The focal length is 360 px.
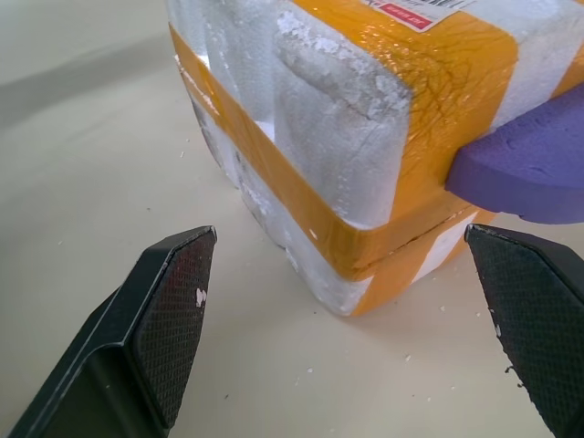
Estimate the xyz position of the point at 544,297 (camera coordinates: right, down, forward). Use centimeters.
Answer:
(5.1, 1.6, 7.1)

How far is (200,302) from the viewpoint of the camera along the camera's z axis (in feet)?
0.29

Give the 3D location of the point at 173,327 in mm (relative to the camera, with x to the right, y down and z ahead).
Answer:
(-23, 22, 73)

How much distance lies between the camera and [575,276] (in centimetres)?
6.8

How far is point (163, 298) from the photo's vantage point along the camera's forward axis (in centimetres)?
6.9

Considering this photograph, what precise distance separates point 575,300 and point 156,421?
3.13 inches

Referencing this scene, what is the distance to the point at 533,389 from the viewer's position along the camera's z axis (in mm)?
73

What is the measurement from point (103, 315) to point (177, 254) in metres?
0.02

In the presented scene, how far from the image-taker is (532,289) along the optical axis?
74 millimetres

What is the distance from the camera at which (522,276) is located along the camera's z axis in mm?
78

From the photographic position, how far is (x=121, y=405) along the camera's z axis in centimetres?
6.2

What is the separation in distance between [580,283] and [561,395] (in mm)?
21

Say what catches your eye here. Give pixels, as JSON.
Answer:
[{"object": "crate", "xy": [366, 275]}]

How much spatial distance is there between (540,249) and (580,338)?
0.066ft

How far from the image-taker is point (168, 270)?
7.2 cm
